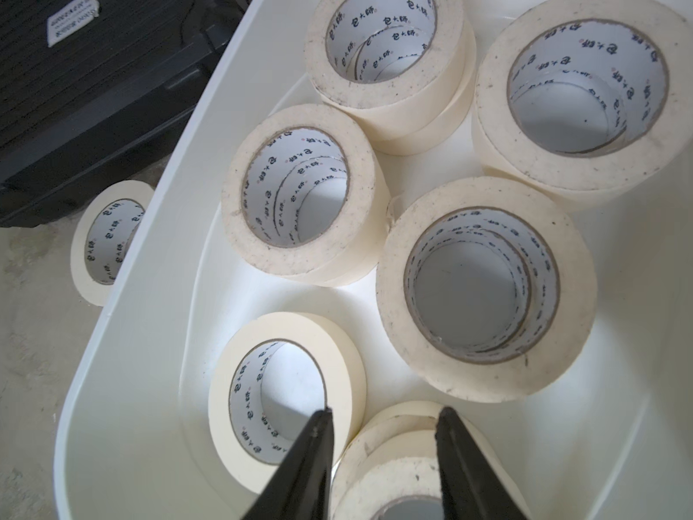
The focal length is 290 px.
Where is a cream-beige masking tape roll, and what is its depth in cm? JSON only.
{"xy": [303, 192], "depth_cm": 27.1}
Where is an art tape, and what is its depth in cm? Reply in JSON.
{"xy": [104, 232], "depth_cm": 30.2}
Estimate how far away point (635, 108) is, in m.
0.179
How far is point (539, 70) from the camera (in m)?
0.202
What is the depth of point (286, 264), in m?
0.188
